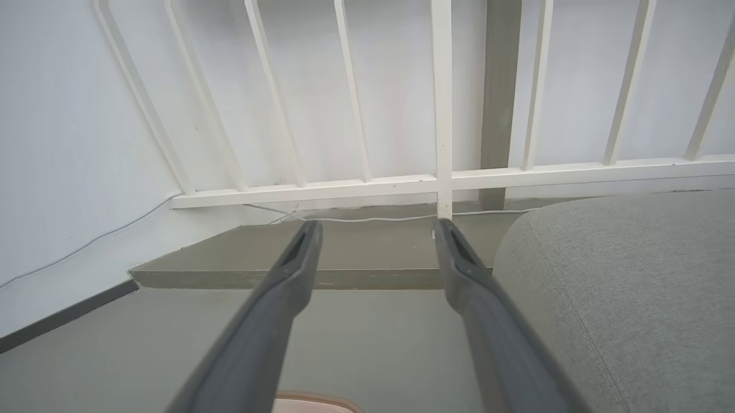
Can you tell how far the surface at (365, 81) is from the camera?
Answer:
It's about 86.5 centimeters away.
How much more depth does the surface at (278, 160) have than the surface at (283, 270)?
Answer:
It's 95.4 centimeters farther away.
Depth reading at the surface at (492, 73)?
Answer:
It's about 75.5 centimeters away.
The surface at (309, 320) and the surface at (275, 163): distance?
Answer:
I'd say 58.9 centimeters.
